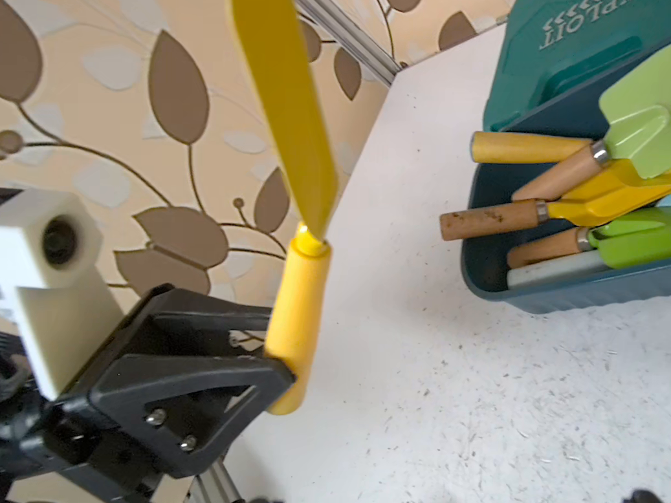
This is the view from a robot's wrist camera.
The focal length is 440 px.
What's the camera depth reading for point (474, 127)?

around 52.1cm

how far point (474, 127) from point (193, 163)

around 46.8cm

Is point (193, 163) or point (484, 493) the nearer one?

point (484, 493)

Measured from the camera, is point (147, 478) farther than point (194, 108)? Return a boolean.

false

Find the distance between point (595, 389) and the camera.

around 26.5cm

